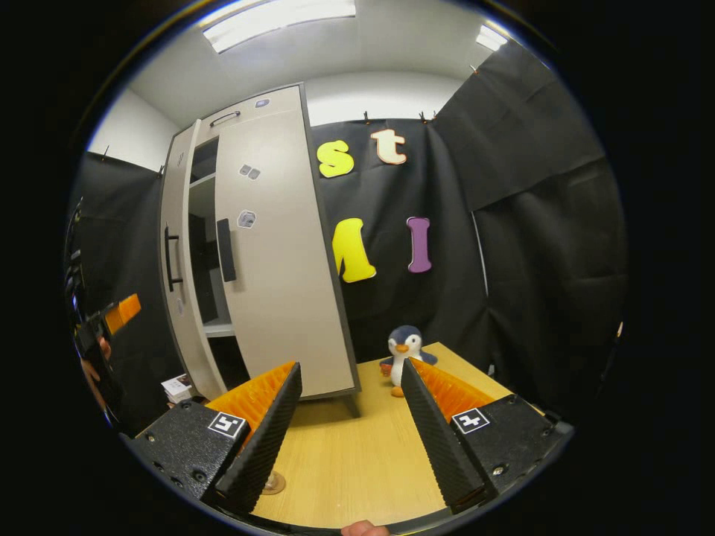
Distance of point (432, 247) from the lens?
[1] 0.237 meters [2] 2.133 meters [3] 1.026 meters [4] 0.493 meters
3
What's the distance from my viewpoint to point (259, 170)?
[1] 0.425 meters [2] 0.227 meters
1
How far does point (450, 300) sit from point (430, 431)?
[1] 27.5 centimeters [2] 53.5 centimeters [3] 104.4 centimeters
3
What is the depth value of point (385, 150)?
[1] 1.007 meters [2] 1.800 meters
1
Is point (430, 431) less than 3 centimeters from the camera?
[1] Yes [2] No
2
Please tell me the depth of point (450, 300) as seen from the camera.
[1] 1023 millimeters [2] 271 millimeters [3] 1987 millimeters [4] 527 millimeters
1
